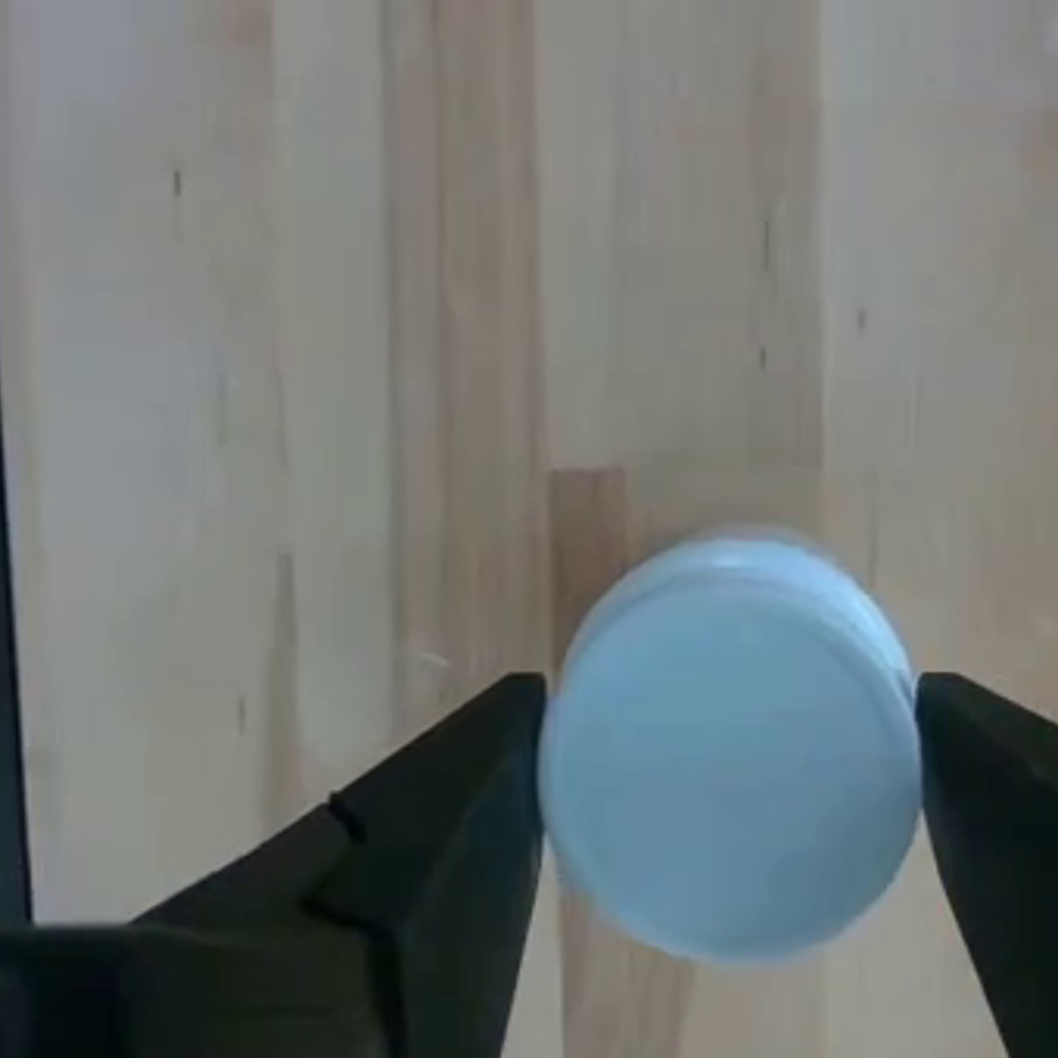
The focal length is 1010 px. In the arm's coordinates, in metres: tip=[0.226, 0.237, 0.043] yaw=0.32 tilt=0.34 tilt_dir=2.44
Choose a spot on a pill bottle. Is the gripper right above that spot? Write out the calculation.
Pill bottle: at (732, 782)
Going straight down, the gripper lands at: (756, 734)
Gap right in the picture ≈ -0.001 m
Gap up in the picture ≈ 0.001 m
Picture right, in the arm's axes = (cos(yaw), sin(yaw)) = (cos(0.32), sin(0.32)) = (0.949, 0.315)
Picture up, in the arm's axes = (-sin(yaw), cos(yaw)) = (-0.315, 0.949)
Move = gap right · picture right + gap up · picture up = -0.001 · (0.949, 0.315) + 0.001 · (-0.315, 0.949) = (-0.001, 0.001) m
New position = tip + move = (0.226, 0.237) + (-0.001, 0.001) = (0.225, 0.238) m
Distance to move = √((-0.001)² + 0.001²) = 0.001 m
Lined up (within 0.02 m)? 0.001 < 0.02, so yes
